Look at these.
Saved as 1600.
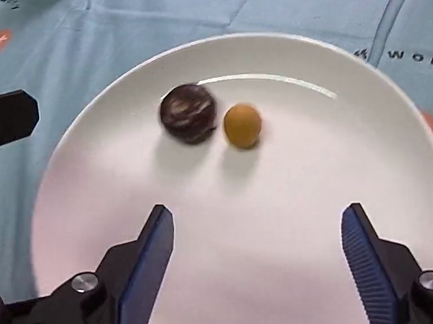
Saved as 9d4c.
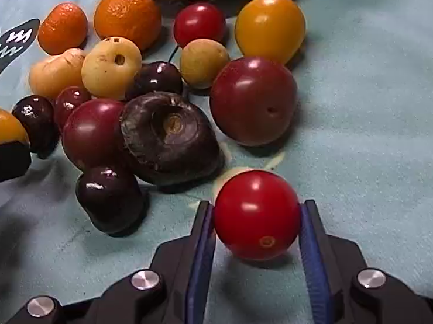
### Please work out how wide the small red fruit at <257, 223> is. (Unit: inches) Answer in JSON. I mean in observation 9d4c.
{"estimate_in": 1.1}

